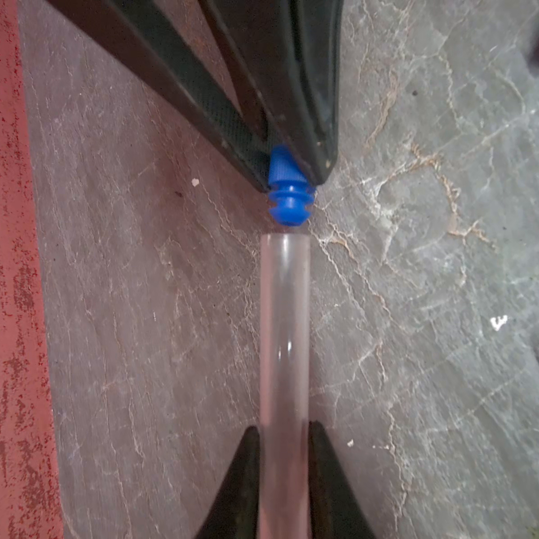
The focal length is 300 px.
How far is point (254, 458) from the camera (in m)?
0.080
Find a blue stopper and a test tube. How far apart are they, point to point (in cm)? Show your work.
Blue stopper: at (292, 193), depth ≈ 9.5 cm
Test tube: at (283, 492), depth ≈ 9.5 cm
Gap across the image ≈ 8.8 cm
Depth gap = 9.5 − 9.5 = 0.0 cm
Distance = √(gap across the image² + depth gap²) = √(8.8² + 0.0²) = 8.8 cm
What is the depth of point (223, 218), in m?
0.193
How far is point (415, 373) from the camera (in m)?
0.126
